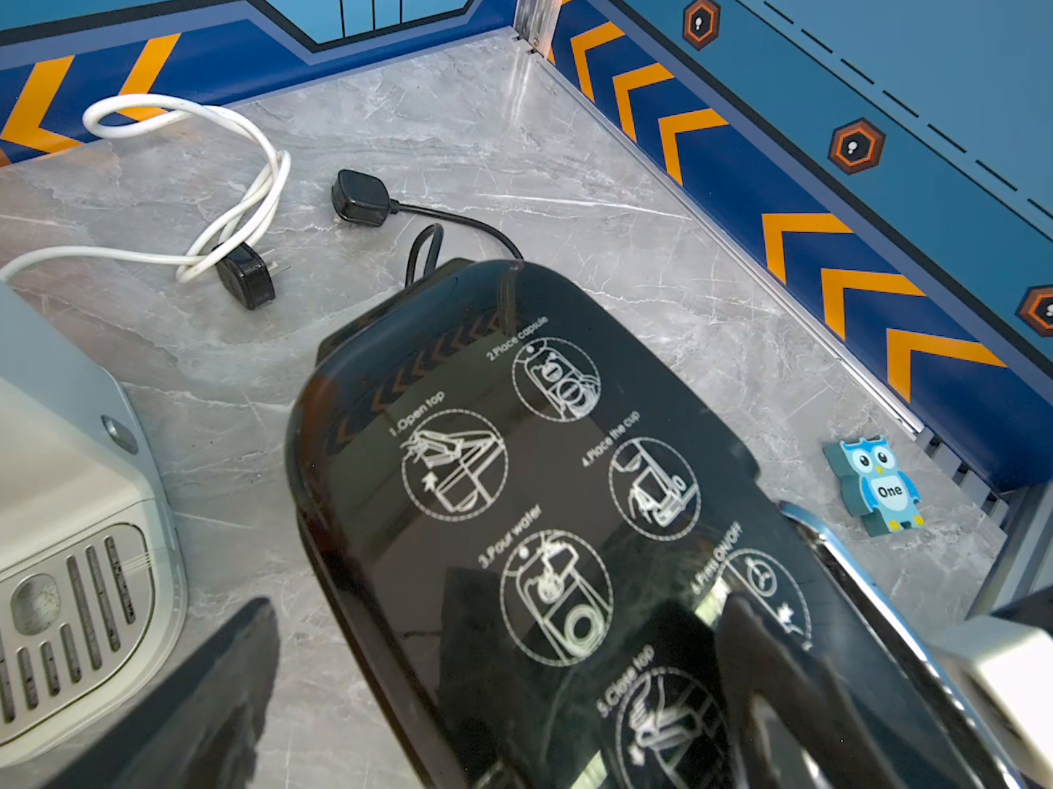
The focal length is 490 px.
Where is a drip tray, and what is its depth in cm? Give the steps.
Location: (29, 645)
Endpoints: (5, 579), (69, 705)
Span in pixels = √((69 - 5)² + (705 - 579)²) = 141 px
Physical span ≈ 7.2 cm
Distance from the camera = focal length · physical span / span in pixels = 490 · 7.2 / 141 = 25.0 cm
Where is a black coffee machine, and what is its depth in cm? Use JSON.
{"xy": [600, 620], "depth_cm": 9.1}
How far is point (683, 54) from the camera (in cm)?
54.5
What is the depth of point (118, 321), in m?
0.35
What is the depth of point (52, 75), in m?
0.40
